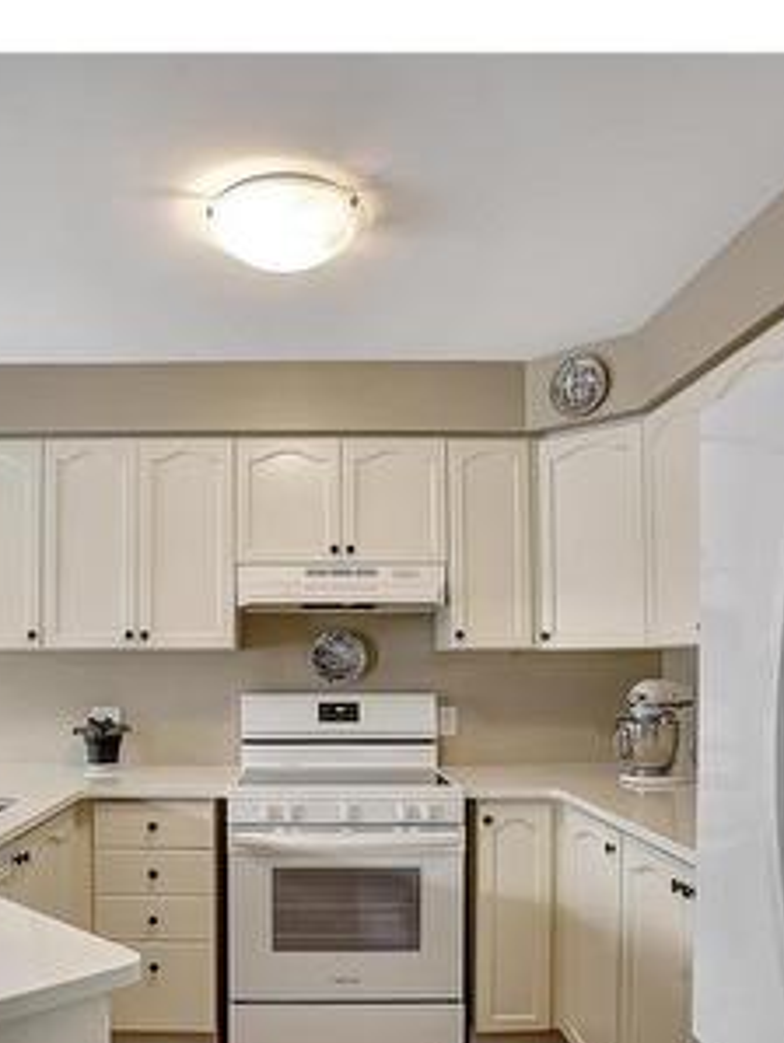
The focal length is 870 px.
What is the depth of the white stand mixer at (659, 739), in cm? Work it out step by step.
Endpoints: (655, 677), (655, 787)
Physical span ≈ 34.9 cm
Span in the image = 787 - 677 = 110 px
Depth = focal length × physical span / span in the image = 870 × 34.9 / 110 = 276.0 cm
